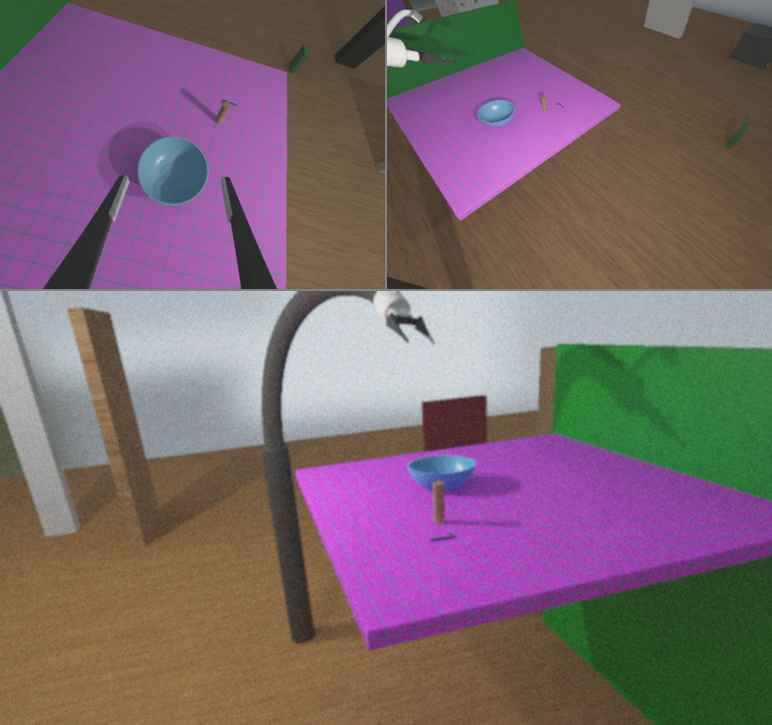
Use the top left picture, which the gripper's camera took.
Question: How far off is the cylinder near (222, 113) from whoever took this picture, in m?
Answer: 0.492 m

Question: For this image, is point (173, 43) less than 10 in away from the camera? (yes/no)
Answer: No

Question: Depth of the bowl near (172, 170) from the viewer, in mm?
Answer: 460 mm

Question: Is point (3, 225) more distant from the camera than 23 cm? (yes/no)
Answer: Yes

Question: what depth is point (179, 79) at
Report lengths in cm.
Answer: 58.9 cm

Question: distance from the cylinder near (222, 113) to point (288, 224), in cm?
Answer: 106.7 cm

